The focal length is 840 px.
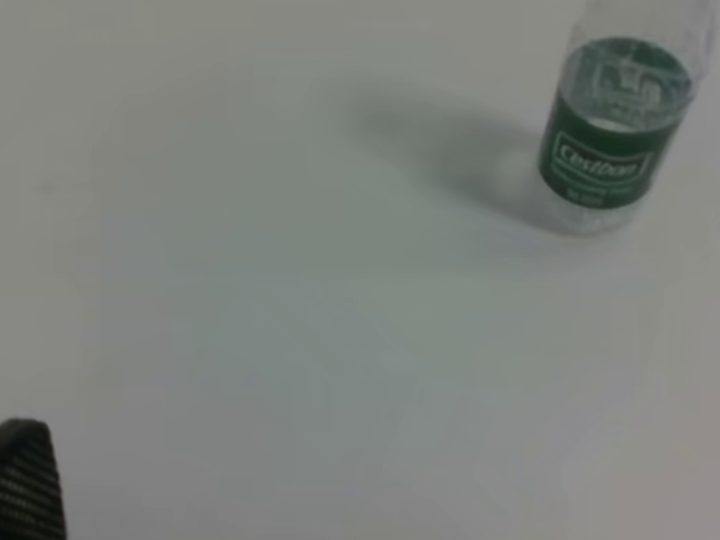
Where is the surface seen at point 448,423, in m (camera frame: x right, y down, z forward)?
(0.038, 0.066, 0.362)

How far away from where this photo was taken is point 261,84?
492mm

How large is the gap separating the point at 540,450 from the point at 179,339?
0.546ft

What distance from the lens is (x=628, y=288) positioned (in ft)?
1.34

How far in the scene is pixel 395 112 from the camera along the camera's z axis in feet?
1.58

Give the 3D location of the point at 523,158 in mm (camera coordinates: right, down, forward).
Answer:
(89, -60, 461)

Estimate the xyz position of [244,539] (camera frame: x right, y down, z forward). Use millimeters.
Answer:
(-45, 104, 328)

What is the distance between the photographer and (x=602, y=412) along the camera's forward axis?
0.37 meters

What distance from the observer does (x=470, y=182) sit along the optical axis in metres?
0.45

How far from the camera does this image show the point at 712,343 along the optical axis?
1.286 ft

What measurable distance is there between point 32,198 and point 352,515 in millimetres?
234

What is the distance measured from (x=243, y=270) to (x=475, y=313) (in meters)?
0.11

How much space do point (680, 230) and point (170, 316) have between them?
10.09 inches

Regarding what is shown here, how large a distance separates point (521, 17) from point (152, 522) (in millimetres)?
377

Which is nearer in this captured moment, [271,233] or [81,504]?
[81,504]

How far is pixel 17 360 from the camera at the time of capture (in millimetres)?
375

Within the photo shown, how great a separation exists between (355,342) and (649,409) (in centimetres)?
13.1

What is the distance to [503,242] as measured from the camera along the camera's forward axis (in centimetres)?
42.5

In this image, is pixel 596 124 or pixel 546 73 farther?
pixel 546 73

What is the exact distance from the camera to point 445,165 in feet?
1.50

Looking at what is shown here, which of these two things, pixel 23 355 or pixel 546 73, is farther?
pixel 546 73
